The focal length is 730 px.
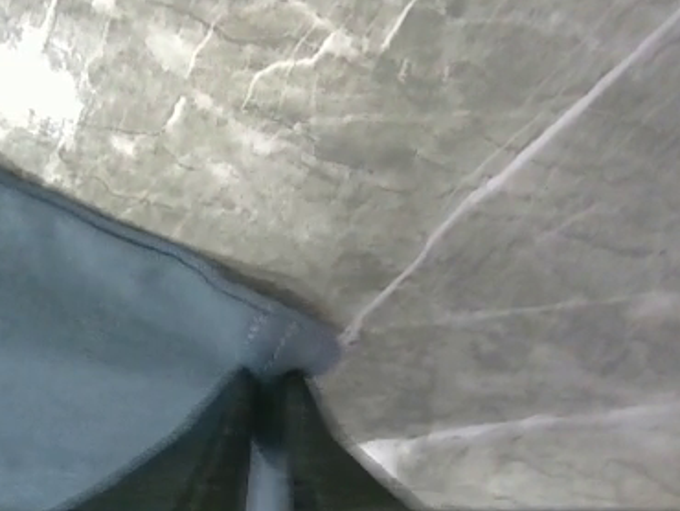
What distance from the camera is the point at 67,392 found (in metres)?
0.147

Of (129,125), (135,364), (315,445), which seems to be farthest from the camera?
(135,364)

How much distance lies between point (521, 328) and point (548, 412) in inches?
0.92

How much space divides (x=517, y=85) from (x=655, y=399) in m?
0.076

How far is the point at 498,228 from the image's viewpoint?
0.134 m

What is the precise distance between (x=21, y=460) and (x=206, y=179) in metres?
0.083

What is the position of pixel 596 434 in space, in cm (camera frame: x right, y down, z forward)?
(5.5, 3.9, 15.8)

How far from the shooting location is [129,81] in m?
0.119

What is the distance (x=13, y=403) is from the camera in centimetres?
14.8

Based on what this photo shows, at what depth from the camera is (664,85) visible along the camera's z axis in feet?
0.399

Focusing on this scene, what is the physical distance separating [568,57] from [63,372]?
111mm

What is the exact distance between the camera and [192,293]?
0.137 m

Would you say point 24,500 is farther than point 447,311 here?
Yes

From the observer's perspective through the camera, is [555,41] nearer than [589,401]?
Yes

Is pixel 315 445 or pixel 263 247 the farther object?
pixel 263 247

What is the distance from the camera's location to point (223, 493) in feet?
0.350

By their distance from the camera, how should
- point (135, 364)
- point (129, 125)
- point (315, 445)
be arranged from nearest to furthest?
1. point (315, 445)
2. point (129, 125)
3. point (135, 364)

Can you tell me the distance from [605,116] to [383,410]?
0.237ft

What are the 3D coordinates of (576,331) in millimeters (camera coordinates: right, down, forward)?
(46, 15, 145)

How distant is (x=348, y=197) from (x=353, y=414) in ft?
0.165

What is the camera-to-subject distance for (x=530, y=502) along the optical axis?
168mm

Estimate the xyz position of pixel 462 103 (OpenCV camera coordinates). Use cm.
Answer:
(2.0, -2.5, 12.2)

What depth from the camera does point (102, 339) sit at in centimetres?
14.0
